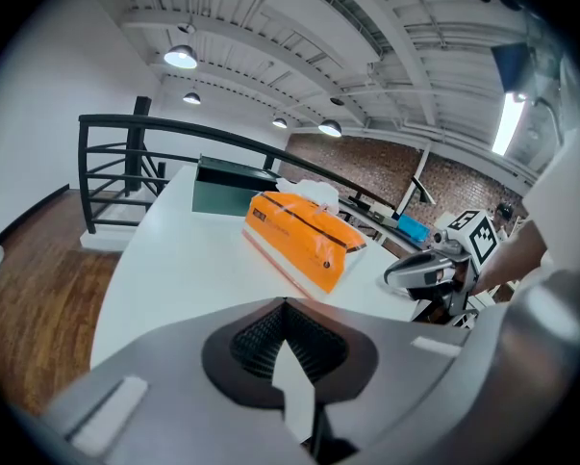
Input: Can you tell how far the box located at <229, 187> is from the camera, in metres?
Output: The box located at <229, 187> sits about 0.237 m away.
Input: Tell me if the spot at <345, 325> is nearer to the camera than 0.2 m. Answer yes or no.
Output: Yes
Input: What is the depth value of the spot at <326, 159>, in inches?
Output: About 174.8 in.
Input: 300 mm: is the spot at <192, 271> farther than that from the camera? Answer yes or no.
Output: No
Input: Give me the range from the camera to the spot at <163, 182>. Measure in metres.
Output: Looks like 0.783 m.
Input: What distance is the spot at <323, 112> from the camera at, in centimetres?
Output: Depth: 387.5 cm.
